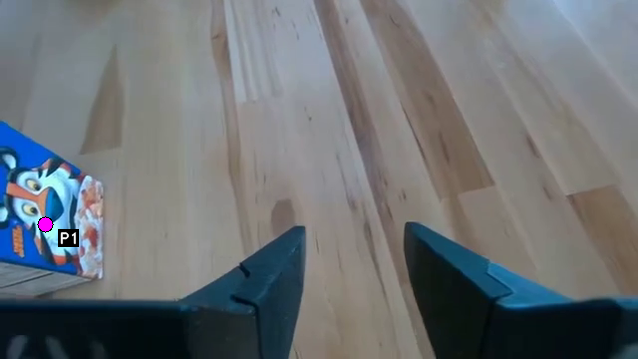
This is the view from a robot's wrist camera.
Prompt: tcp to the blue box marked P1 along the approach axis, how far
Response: 2.4 inches

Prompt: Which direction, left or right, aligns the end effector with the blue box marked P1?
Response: Left

